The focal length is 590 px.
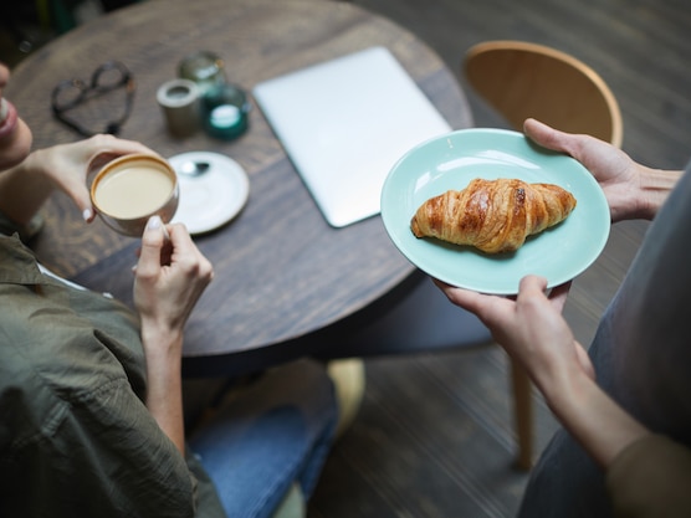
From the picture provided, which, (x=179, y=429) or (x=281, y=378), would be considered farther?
(x=281, y=378)

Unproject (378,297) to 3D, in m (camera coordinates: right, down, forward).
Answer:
(0.06, 0.07, 1.02)

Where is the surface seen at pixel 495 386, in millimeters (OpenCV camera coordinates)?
(441, 377, 1749)

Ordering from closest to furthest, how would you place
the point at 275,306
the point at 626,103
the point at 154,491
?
1. the point at 154,491
2. the point at 275,306
3. the point at 626,103

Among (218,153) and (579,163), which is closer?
(579,163)

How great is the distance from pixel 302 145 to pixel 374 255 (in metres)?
0.30

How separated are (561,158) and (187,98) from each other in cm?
77

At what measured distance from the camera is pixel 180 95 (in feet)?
4.14

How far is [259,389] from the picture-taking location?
1205 mm

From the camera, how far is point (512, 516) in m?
1.44

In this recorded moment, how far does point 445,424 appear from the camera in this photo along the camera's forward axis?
170 cm

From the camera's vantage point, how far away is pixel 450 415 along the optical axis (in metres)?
1.71

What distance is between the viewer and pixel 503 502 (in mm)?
1492

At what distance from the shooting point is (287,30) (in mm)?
1462

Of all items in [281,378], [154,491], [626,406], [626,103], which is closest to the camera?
[626,406]

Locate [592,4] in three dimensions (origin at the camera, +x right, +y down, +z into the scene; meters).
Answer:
(1.19, -1.23, 2.86)

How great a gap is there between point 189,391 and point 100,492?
2.73 feet

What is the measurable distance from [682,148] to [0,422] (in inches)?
94.7

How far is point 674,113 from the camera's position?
2.42 m

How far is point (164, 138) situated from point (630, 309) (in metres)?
1.00

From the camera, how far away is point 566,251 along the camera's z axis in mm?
810

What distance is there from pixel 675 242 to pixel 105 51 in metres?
1.35

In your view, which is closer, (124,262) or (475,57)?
(124,262)
